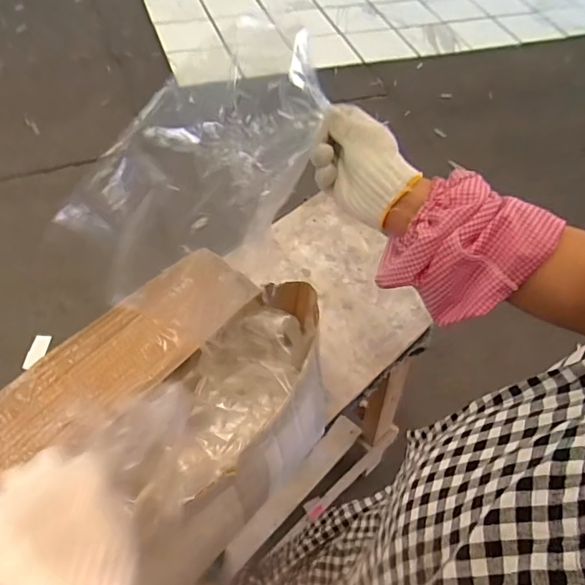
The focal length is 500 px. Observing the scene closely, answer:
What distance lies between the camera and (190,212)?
1.307ft

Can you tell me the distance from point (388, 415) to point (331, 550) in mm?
692

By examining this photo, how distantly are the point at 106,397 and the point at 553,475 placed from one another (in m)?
0.372

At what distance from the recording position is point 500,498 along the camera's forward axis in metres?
0.207

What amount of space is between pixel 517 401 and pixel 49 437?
0.380m

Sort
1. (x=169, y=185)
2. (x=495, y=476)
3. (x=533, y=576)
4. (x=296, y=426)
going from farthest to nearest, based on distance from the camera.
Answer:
(x=296, y=426) > (x=169, y=185) > (x=495, y=476) > (x=533, y=576)

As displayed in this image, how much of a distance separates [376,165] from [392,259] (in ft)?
0.306

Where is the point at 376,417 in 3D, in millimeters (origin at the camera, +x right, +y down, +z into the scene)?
(196, 292, 1153)

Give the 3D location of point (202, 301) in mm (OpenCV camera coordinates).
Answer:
(-97, 10, 535)

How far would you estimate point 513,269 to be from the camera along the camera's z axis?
1.431 feet

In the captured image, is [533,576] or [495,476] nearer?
[533,576]

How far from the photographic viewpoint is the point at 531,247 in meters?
0.434

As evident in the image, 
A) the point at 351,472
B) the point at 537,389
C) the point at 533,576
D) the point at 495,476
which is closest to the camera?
the point at 533,576

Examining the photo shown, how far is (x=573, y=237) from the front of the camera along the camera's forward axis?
44.6 cm

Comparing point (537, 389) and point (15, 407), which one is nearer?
point (537, 389)

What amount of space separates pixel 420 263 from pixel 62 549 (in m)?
0.346

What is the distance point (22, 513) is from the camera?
28.9 centimetres

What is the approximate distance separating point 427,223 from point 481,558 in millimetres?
303

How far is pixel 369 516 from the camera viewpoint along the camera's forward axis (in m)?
0.475

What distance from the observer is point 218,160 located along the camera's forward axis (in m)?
0.390

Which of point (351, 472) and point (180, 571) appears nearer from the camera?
point (180, 571)

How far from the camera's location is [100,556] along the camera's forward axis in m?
0.281

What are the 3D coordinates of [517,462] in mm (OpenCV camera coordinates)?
(100, 76, 219)
